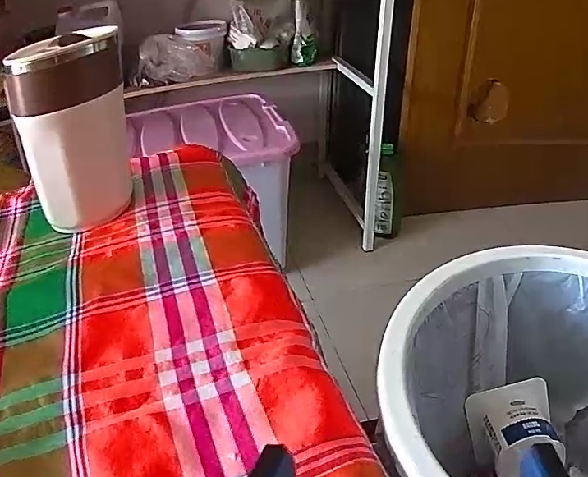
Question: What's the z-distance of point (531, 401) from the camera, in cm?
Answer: 30.2 cm, roughly.

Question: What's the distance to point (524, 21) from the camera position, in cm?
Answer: Approximately 108.1 cm.

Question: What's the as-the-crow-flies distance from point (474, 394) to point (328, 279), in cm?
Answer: My estimate is 79.9 cm.

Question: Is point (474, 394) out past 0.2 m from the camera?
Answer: Yes.

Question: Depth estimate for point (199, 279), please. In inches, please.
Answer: Its depth is about 11.7 in.

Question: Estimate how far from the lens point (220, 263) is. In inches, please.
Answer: The depth is 12.2 in.

